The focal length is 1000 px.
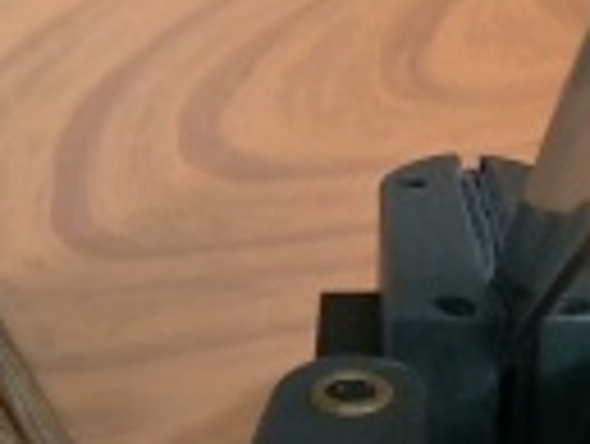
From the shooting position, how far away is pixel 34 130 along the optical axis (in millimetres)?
173

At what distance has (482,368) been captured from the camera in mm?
82

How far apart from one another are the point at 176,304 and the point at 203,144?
0.100ft

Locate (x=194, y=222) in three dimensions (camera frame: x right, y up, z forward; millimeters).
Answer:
(-17, 0, 176)

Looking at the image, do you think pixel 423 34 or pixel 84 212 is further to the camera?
pixel 423 34

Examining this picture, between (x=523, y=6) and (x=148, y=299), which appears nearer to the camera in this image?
(x=148, y=299)

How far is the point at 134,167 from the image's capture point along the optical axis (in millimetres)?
176

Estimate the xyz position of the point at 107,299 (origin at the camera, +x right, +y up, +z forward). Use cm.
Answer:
(-3.0, -1.3, 16.7)

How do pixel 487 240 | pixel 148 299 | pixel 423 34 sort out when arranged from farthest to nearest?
pixel 423 34, pixel 148 299, pixel 487 240

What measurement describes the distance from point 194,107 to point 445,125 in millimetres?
51

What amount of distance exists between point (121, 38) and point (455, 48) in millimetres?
69

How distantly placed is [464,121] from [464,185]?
3.30 inches

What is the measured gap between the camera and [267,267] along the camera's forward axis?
0.583ft

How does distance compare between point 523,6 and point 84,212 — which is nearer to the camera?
point 84,212

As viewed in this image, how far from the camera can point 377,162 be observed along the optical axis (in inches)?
7.59

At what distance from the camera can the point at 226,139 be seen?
184mm

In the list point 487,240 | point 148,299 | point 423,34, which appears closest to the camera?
point 487,240

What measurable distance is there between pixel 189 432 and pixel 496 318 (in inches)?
3.54

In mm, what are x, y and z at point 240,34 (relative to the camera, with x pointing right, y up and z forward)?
(-10, 36, 192)

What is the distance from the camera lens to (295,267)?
0.588 feet

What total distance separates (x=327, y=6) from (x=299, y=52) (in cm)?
1.3

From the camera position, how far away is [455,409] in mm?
82

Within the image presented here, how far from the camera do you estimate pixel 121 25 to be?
18.5 centimetres
